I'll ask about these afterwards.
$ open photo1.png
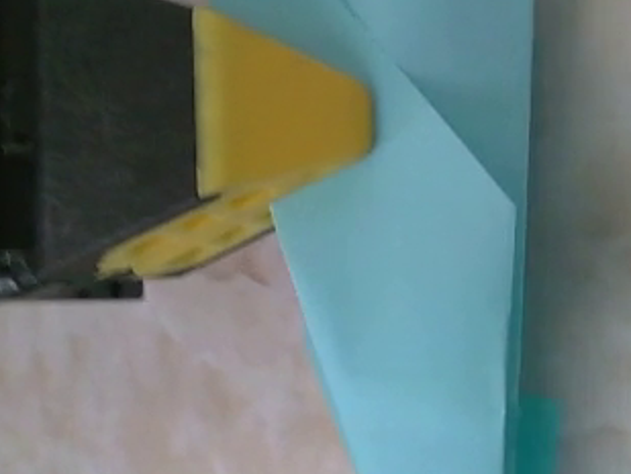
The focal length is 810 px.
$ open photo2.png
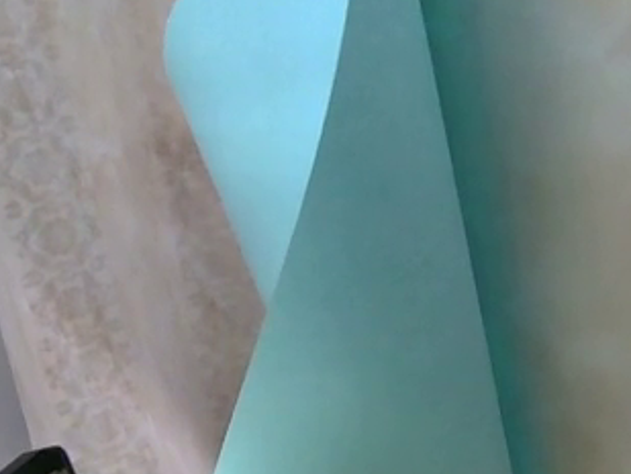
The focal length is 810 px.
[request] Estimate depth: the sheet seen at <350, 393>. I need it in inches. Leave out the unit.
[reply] 3.6
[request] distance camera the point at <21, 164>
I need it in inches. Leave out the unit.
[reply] 14.2
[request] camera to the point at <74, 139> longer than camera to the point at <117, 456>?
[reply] Nope.
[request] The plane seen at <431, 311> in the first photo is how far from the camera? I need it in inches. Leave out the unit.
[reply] 6.1
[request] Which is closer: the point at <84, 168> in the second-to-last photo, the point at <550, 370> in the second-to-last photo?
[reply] point at <84, 168> in the second-to-last photo
